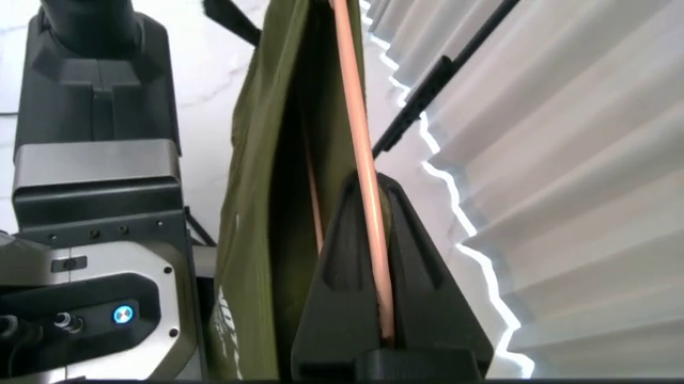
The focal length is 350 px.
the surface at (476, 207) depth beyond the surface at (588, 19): 0.43 meters.
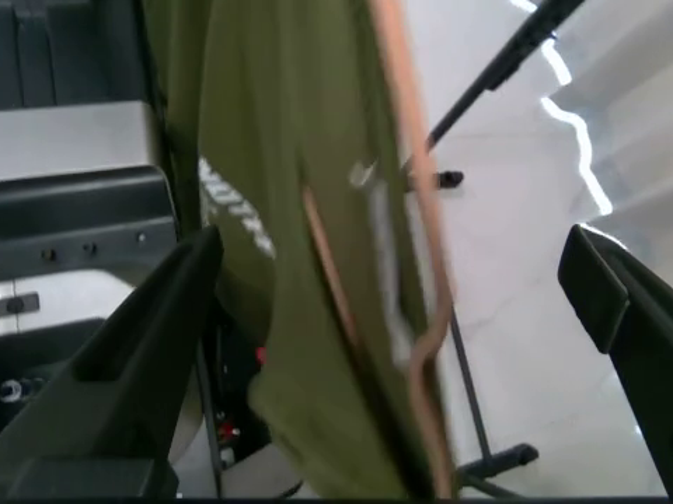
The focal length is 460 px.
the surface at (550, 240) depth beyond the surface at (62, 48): 0.93 meters.
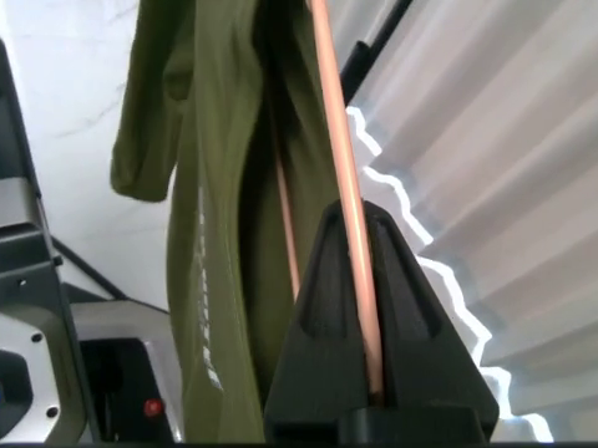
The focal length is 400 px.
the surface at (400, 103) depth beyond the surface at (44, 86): 0.23 meters.
